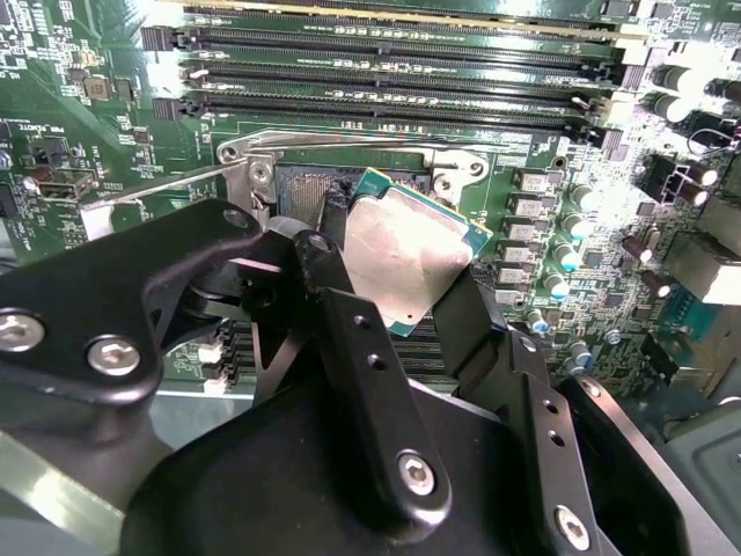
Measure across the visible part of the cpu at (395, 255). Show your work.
Real size ≈ 3.9 cm
Edge pixels: (346, 229), (449, 285)
Size in pixels = √((449 − 346)² + (285 − 229)²) = 117 px
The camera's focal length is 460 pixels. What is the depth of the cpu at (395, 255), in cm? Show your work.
Depth = focal length × real size / size in pixels = 460 × 3.9 / 117 = 15.3 cm
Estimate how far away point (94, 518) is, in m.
0.057
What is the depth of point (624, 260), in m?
0.198
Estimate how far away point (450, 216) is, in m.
0.141
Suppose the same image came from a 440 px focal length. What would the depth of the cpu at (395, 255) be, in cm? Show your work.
Depth = focal length × real size / size in pixels = 440 × 3.9 / 117 = 14.7 cm
